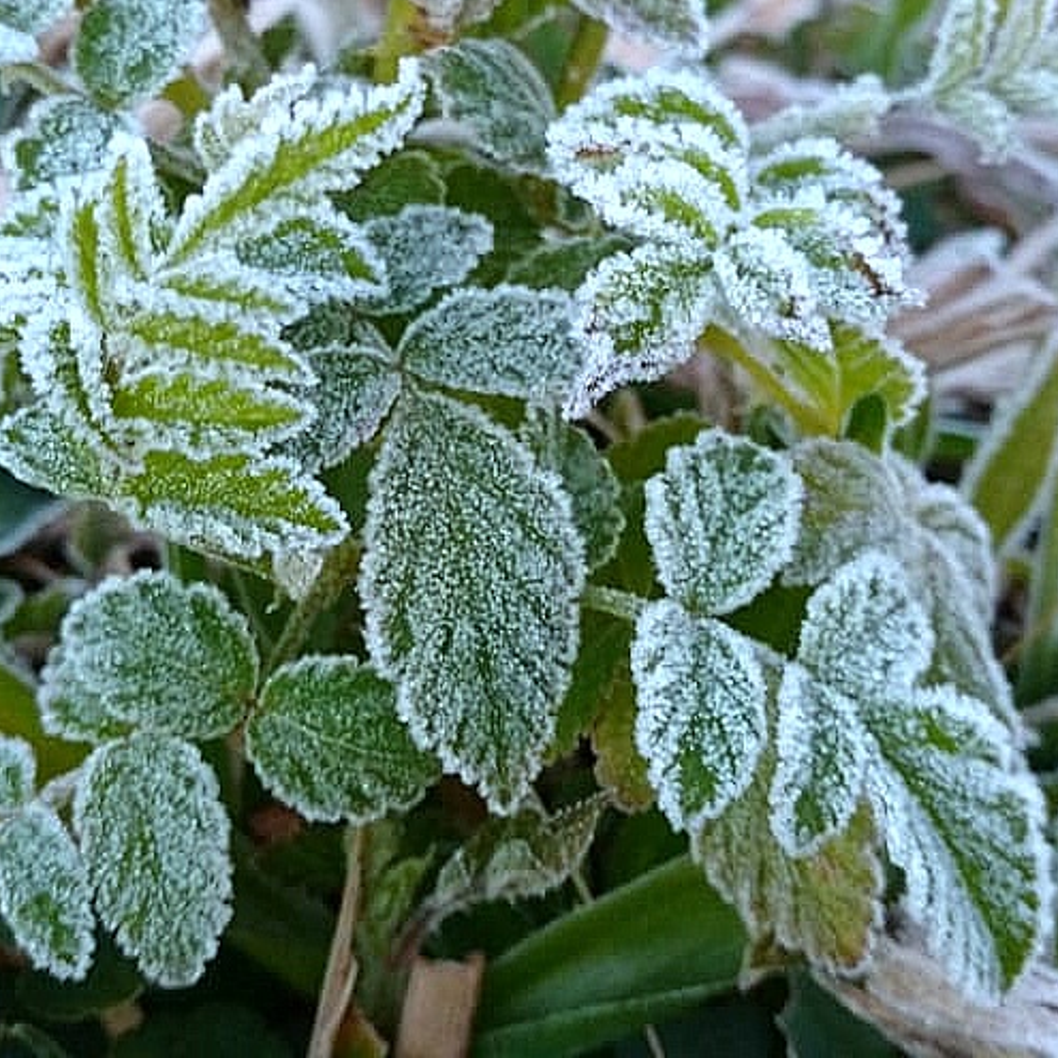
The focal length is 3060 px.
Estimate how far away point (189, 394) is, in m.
0.21
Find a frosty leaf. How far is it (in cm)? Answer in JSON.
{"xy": [471, 590], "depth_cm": 22.1}
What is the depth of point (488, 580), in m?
0.22
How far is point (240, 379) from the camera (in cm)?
20.8
